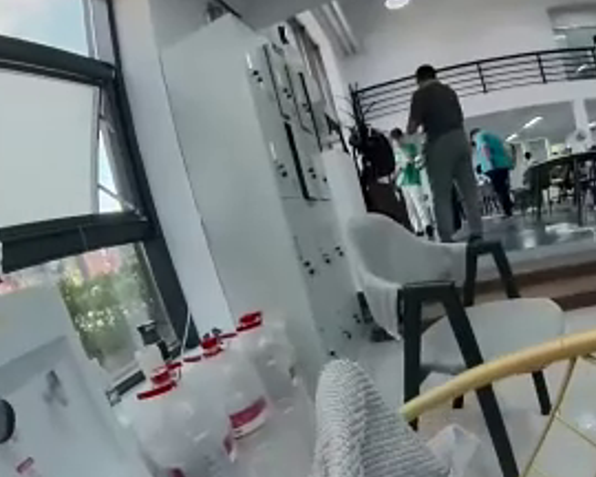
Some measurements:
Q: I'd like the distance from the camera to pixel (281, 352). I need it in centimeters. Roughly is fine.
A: 137
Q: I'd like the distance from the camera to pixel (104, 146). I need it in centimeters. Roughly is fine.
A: 168
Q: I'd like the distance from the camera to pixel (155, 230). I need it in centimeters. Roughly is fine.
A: 169
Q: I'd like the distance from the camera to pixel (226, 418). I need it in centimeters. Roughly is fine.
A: 98
